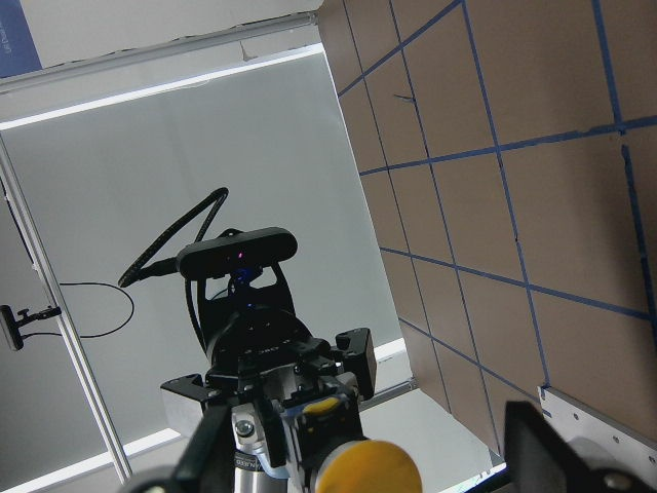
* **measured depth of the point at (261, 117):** 2331 mm
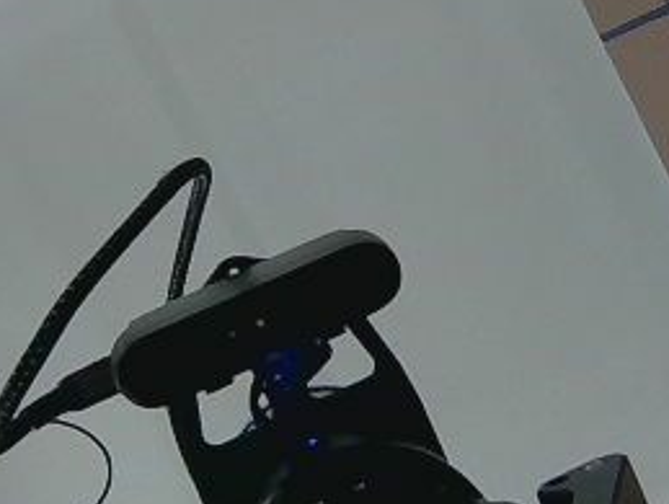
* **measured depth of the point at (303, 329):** 335 mm
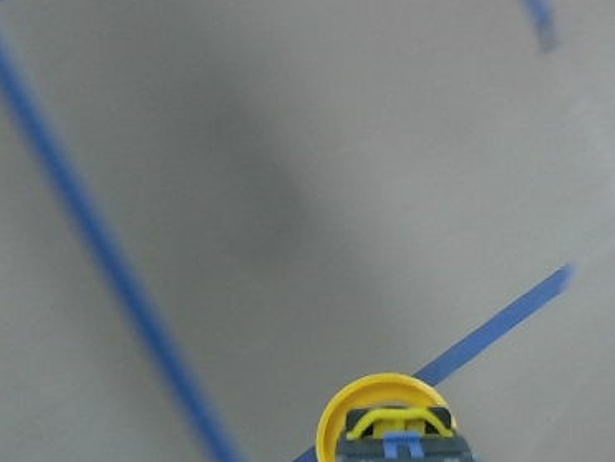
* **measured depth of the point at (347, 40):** 363 mm
